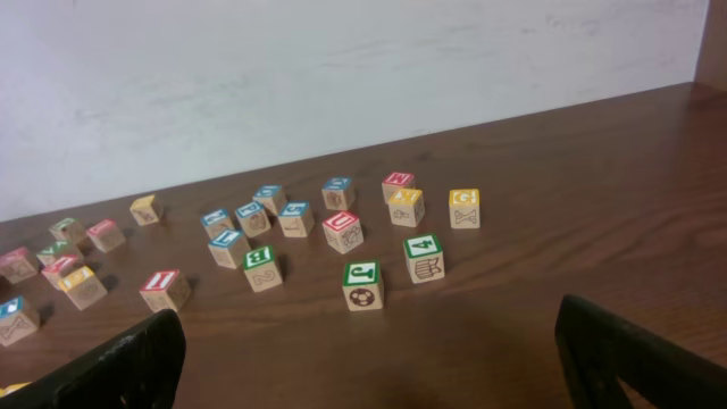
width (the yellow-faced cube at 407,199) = 39 mm
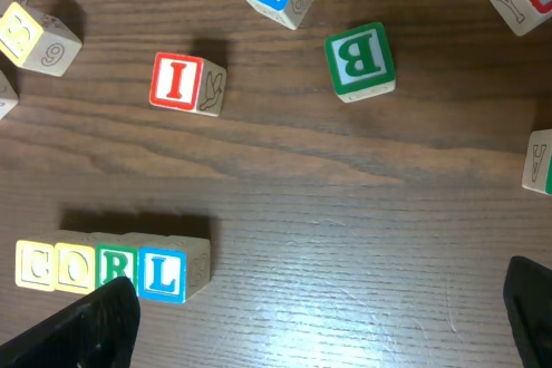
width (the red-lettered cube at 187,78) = 40 mm
